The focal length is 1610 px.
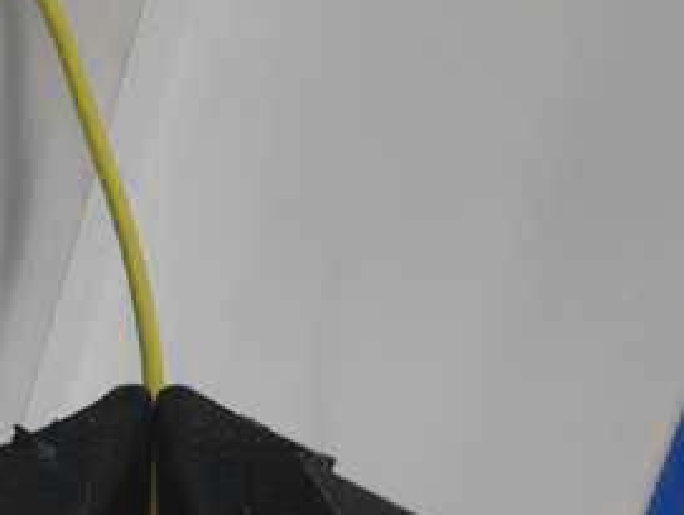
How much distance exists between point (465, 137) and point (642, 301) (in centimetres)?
3.4

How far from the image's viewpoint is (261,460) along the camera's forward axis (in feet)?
0.421

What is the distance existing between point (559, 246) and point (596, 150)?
0.013 metres

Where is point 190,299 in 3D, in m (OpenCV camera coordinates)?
(-0.020, 0.005, 0.211)

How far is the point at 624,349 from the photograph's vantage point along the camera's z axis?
224mm

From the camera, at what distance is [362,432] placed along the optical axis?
0.218 m

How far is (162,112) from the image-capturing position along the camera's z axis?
207 mm

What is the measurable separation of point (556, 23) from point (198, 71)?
4.7cm

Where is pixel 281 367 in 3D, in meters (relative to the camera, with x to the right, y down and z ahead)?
(-0.008, 0.015, 0.214)

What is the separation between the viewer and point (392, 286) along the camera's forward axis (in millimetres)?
216

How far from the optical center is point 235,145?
0.209 m

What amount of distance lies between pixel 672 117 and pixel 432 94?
0.033m

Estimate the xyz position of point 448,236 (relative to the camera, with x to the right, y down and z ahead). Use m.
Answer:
(0.014, -0.003, 0.216)

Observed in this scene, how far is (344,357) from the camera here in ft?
0.708

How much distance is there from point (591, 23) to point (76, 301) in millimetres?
76

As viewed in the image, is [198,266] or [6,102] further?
[198,266]

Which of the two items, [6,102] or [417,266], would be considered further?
[417,266]

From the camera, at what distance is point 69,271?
205 millimetres

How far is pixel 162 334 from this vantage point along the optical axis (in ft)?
0.692
